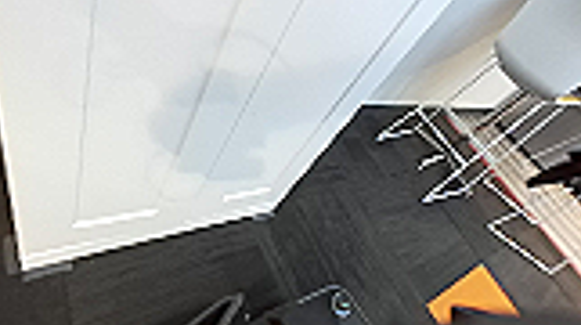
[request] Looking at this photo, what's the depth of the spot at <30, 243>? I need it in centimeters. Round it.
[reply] 75
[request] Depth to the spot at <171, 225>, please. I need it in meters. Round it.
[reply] 1.03
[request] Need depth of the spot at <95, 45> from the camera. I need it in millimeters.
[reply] 457
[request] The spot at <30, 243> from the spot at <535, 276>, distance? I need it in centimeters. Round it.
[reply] 249
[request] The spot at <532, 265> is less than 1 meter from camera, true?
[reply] no
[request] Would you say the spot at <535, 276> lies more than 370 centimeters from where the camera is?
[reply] no
